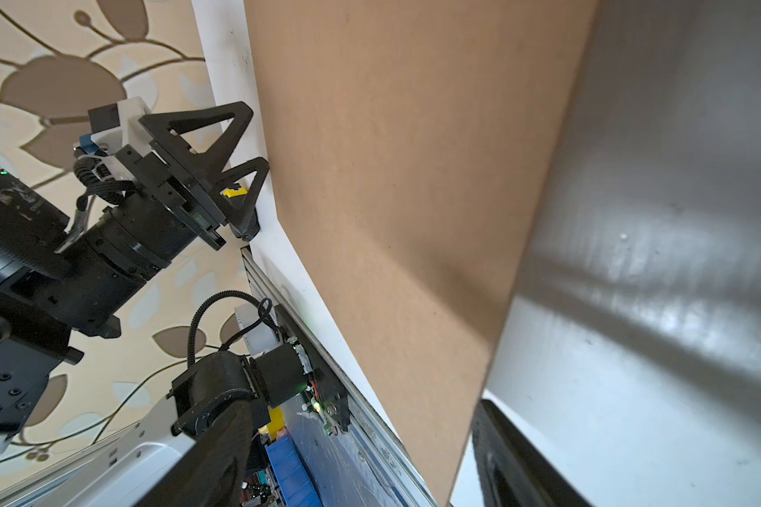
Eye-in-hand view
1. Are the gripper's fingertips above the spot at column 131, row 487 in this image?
yes
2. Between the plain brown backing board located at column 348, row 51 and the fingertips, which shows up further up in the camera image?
the plain brown backing board located at column 348, row 51
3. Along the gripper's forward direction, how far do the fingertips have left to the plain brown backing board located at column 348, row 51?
9.3 cm
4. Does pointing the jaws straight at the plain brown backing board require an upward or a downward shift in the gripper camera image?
up
